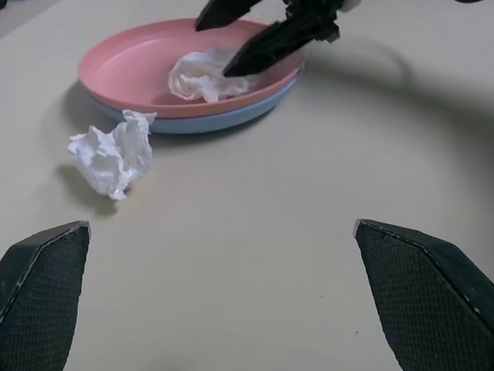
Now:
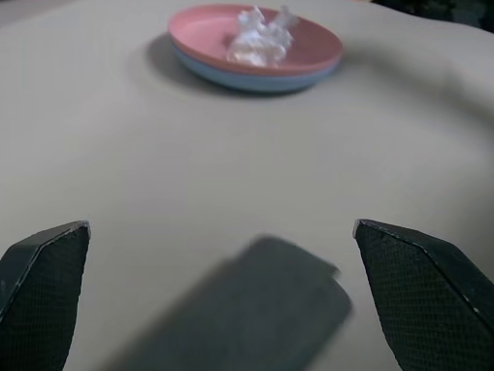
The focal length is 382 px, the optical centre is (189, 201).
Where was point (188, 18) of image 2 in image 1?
[105, 53]
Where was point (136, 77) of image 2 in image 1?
[55, 150]
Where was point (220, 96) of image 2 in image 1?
[168, 150]
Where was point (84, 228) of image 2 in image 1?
on the gripper
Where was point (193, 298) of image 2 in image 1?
out of view
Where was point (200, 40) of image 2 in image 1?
[125, 77]
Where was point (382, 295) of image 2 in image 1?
on the gripper
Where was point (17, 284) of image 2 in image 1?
on the gripper
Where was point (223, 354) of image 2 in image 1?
out of view
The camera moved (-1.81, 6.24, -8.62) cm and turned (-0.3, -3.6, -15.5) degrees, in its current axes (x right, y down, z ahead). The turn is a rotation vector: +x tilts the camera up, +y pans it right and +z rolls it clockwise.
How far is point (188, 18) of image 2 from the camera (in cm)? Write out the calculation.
Match in image 1: (105, 53)
Lens distortion: small
Corrected for the turn = (105, 53) rotated by (0.3, 3.6, 15.5) degrees = (172, 38)
Parallax in y = 38 - 18 = 20 px
Pixels from centre = 38 - 201 = -163 px
Depth = (focal length * move down - pixels from centre * move ahead) / parallax = (382 * 6.24 - (-163) * (-8.62)) / 20 = (2383.68 - 1405.06) / 20 = 978.62 / 20 = 48.9 cm
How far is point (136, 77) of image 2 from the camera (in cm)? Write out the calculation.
Match in image 1: (55, 150)
Lens distortion: small
Corrected for the turn = (55, 150) rotated by (0.3, 3.6, 15.5) degrees = (99, 119)
Parallax in y = 119 - 77 = 42 px
Pixels from centre = 119 - 201 = -82 px
Depth = (focal length * move down - pixels from centre * move ahead) / parallax = (382 * 6.24 - (-82) * (-8.62)) / 42 = (2383.68 - 706.84) / 42 = 1676.84 / 42 = 39.9 cm
